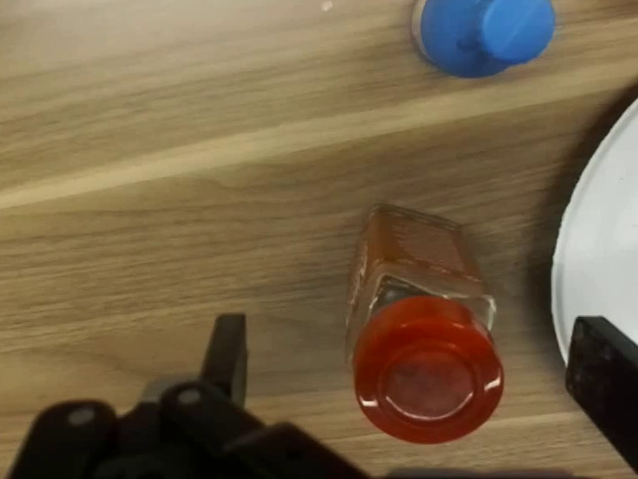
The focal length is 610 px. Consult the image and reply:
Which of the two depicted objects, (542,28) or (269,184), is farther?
(269,184)

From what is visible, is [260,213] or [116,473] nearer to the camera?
[116,473]

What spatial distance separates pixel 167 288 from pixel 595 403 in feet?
0.665

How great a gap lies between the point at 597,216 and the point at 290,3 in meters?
0.151

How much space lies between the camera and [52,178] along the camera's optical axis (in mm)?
276

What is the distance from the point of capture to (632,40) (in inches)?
9.58

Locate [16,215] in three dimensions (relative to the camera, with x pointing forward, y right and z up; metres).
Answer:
(0.284, -0.144, 0.012)

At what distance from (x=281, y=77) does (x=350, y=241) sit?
79 millimetres

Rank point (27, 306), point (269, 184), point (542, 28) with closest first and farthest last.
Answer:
point (542, 28)
point (269, 184)
point (27, 306)

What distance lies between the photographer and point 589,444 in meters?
0.309

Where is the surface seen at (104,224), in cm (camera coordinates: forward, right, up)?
(28.3, -10.2, 0.7)

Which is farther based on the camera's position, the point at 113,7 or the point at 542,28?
the point at 113,7

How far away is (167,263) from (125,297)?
1.17 inches

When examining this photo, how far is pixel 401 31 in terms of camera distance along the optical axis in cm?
24.7

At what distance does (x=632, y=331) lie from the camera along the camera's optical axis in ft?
0.923

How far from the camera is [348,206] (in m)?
0.273

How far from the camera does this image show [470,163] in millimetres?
264

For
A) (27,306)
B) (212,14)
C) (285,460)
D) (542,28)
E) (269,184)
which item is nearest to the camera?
(285,460)

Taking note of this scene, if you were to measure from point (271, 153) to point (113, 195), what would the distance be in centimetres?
7.7

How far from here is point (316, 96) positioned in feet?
0.845

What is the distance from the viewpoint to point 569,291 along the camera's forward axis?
0.264m

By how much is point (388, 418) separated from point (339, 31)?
0.154 m

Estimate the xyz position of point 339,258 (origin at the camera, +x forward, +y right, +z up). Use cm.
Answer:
(28.2, 0.9, -0.9)
